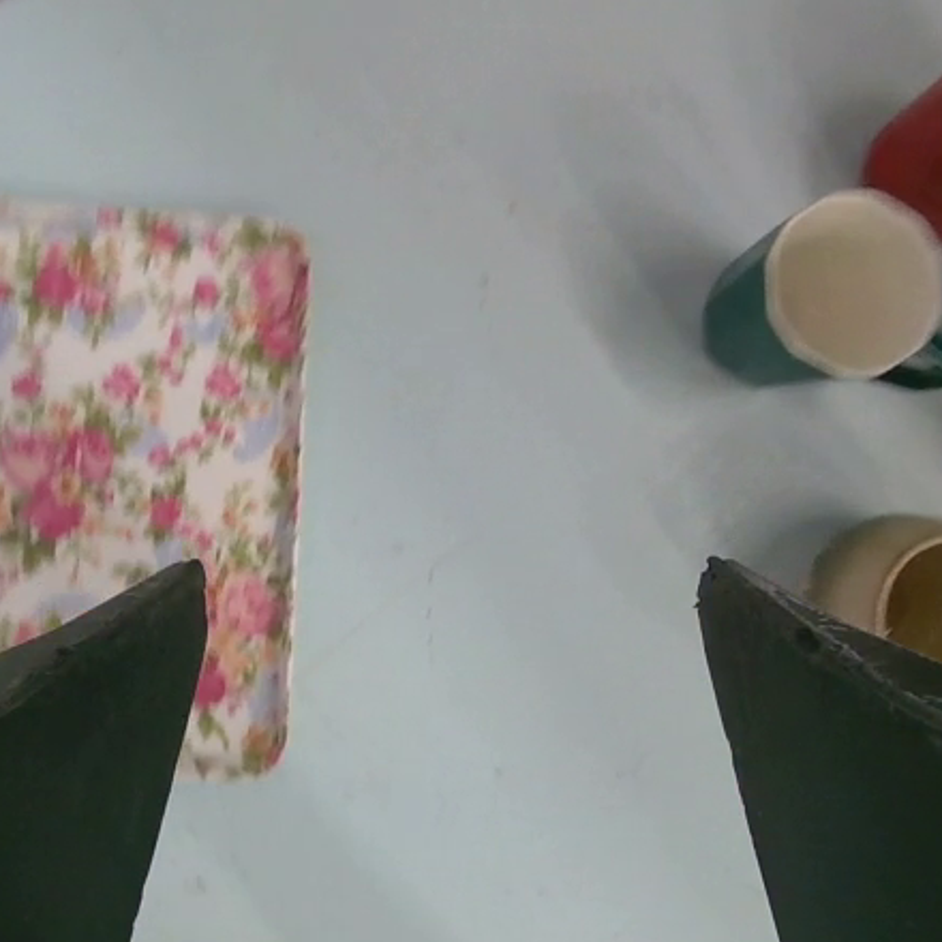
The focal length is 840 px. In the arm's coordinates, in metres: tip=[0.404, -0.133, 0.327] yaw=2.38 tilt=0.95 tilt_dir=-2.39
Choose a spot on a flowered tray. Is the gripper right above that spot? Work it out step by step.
Flowered tray: at (97, 375)
Where the gripper would land: (420, 552)
Error right in the picture ~ -0.174 m
Error up in the picture ~ 0.097 m
Picture right, in the arm's axes = (cos(yaw), sin(yaw)) = (cos(2.38), sin(2.38)) = (-0.724, 0.690)
Picture up, in the arm's axes = (-sin(yaw), cos(yaw)) = (-0.690, -0.724)
Move = error right * picture right + error up * picture up = -0.174 * (-0.724, 0.690) + 0.097 * (-0.690, -0.724) = (0.059, -0.190) m
Goal = tip + move = (0.404, -0.133) + (0.059, -0.190) = (0.463, -0.323) m
Distance to move = sqrt(0.059**2 + (-0.190)**2) = 0.199 m
Lined up (within 0.02 m)? 0.199 >= 0.02, so no
